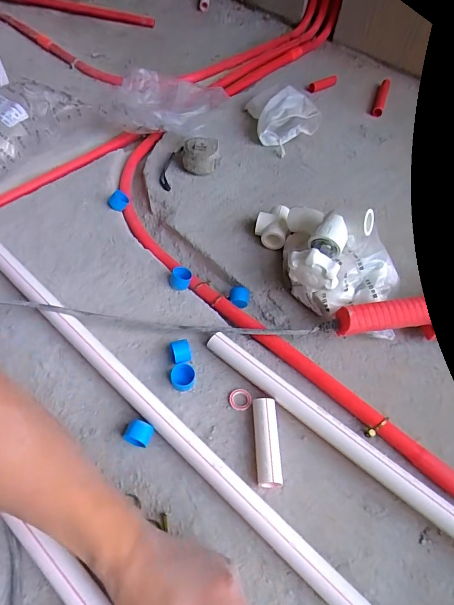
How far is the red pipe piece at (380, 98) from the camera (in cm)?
83.9
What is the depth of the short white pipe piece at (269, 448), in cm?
41.8
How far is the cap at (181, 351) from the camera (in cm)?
46.6
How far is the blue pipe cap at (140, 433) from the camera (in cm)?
41.5
